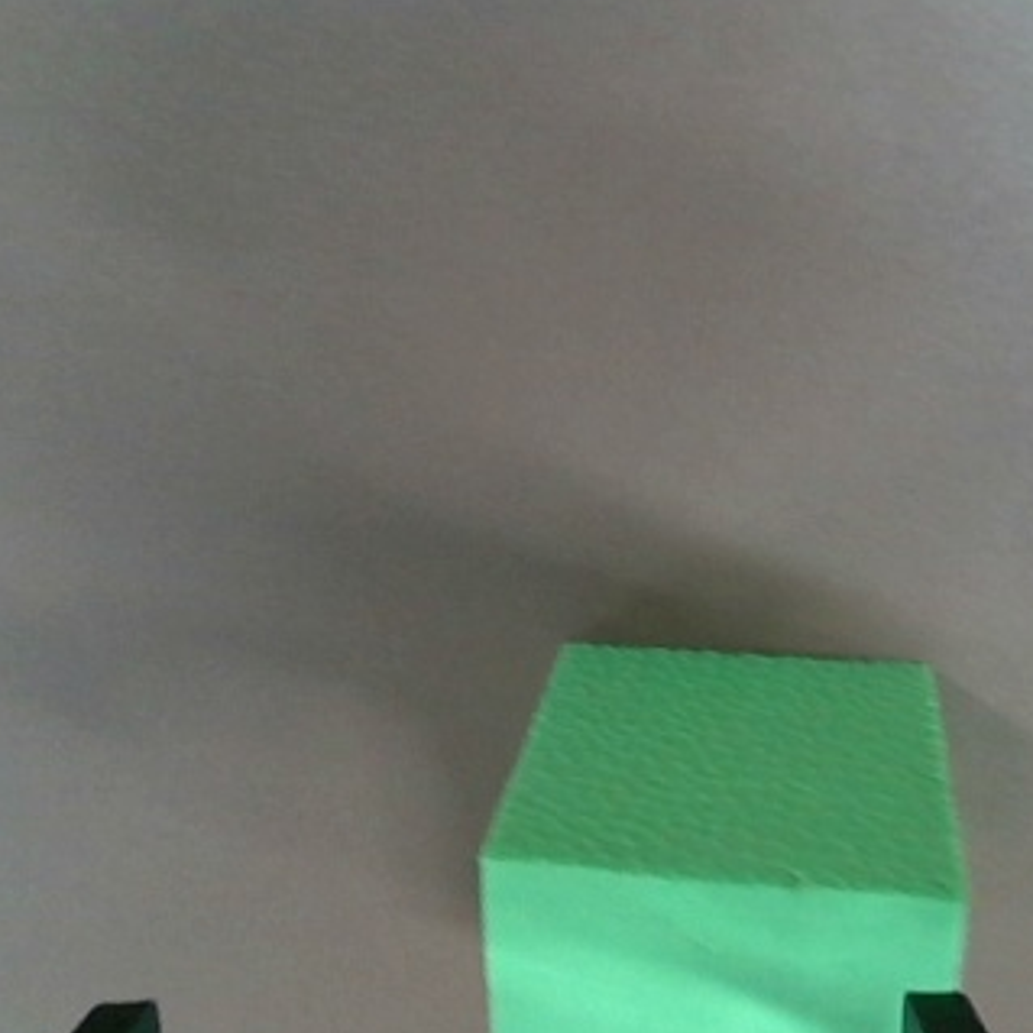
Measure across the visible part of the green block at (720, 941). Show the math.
Actual size: about 5.8 cm
Edges: (484, 922), (958, 962)
Apparent size = sqrt((958 - 484)^2 + (962 - 922)^2) = 476 px
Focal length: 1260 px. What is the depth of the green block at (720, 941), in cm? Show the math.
Depth = focal length * actual size / apparent size = 1260 * 5.8 / 476 = 15.4 cm
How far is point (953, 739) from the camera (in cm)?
20.5
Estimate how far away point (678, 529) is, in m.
0.197
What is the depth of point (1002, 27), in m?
0.162
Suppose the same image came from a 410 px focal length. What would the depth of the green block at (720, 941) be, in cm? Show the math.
Depth = focal length * actual size / apparent size = 410 * 5.8 / 476 = 5.0 cm
